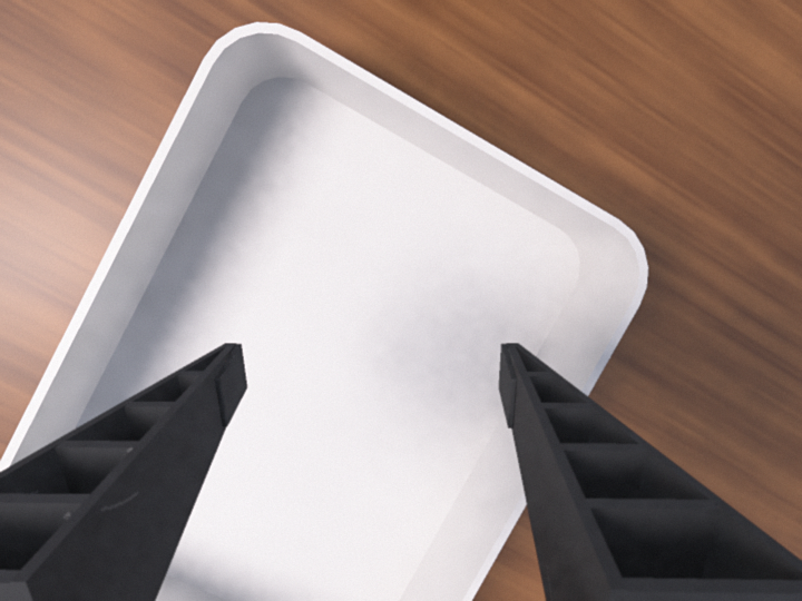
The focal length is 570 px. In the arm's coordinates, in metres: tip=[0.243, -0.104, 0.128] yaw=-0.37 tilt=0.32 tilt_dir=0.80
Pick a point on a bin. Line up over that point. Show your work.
Bin: at (340, 324)
Where the gripper would land: (361, 315)
Error right in the picture ≈ -0.009 m
Error up in the picture ≈ -0.004 m
Picture right, in the arm's axes = (cos(yaw), sin(yaw)) = (cos(-0.37), sin(-0.37)) = (0.932, -0.362)
Picture up, in the arm's axes = (-sin(yaw), cos(yaw)) = (0.362, 0.932)
Move = error right · picture right + error up · picture up = -0.009 · (0.932, -0.362) + (-0.004) · (0.362, 0.932) = (-0.010, 0.000) m
Goal = tip + move = (0.243, -0.104) + (-0.010, 0.000) = (0.233, -0.104) m
Length of the move = √((-0.010)² + 0.000²) = 0.010 m
Lined up before the move (within 0.02 m)? 0.010 < 0.02, so yes
